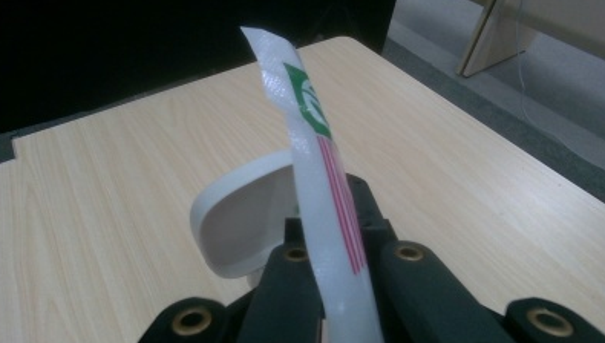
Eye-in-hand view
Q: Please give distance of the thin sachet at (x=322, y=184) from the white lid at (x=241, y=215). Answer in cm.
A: 9.3cm
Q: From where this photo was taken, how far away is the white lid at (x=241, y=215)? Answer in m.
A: 0.164m
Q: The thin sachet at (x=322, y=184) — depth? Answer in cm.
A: 7.9cm
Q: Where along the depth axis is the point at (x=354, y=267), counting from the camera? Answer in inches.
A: 2.8in
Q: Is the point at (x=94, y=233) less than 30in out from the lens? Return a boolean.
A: True
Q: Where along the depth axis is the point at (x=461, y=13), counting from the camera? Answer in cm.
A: 217.3cm
